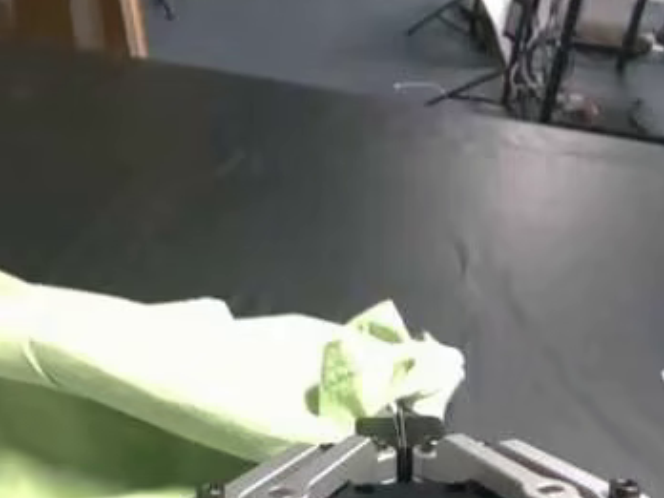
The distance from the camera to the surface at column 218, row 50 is 3.00 metres.
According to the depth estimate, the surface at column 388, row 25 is 3.42 metres from the camera.
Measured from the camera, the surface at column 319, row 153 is 0.51 metres away.
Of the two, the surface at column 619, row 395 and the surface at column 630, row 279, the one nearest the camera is the surface at column 619, row 395.
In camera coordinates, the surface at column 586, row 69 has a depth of 3.04 metres.
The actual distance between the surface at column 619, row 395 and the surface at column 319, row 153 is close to 0.29 metres.
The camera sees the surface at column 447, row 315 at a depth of 0.36 metres.
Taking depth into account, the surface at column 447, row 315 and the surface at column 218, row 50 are 2.87 metres apart.
